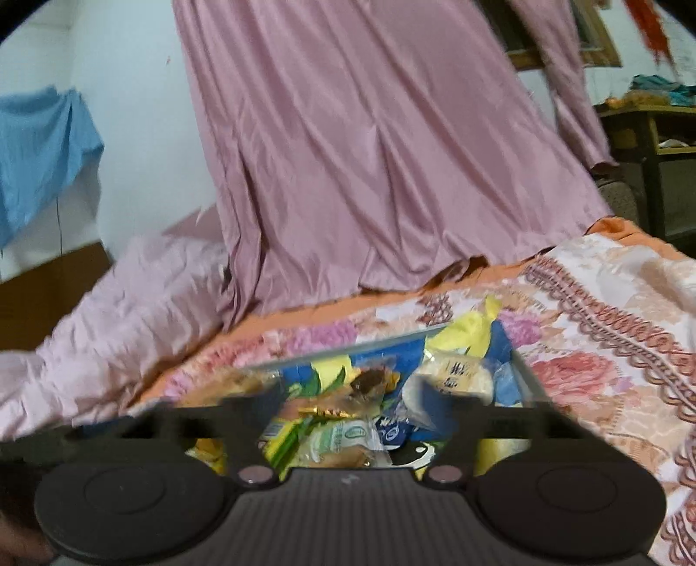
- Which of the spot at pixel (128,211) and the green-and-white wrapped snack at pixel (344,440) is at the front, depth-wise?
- the green-and-white wrapped snack at pixel (344,440)
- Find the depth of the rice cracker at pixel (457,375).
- 24.7 cm
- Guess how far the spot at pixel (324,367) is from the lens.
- 40.8 cm
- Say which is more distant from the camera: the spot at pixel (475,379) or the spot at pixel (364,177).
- the spot at pixel (364,177)
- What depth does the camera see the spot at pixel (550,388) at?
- 22.0 cm
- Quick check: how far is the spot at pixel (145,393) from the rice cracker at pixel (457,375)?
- 69.0 cm
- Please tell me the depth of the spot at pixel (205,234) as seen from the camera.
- 127.5 cm
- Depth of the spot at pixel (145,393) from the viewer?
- 61.6 cm
